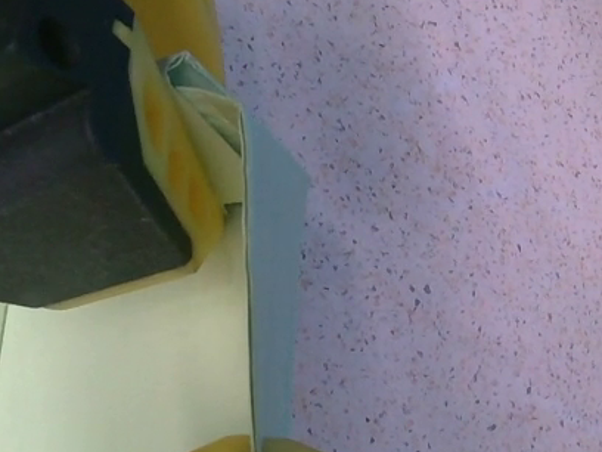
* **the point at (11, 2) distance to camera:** 6.0 centimeters
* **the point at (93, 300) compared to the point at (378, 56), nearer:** the point at (93, 300)
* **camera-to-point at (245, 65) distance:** 24.3 centimeters
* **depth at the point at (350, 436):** 23.2 centimeters
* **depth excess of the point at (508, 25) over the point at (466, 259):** 5.6 centimeters
